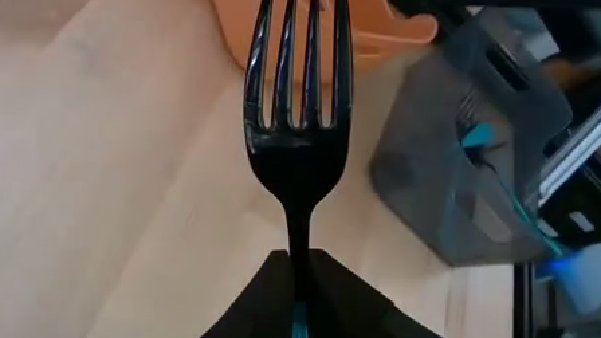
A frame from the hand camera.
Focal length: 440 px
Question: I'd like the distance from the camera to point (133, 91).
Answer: 24.0 cm

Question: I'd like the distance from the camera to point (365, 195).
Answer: 33.3 cm

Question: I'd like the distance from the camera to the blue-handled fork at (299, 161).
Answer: 10.3 cm

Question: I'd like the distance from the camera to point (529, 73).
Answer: 43.6 cm

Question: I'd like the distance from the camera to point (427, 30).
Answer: 31.6 cm

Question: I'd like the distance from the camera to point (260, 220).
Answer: 26.4 cm

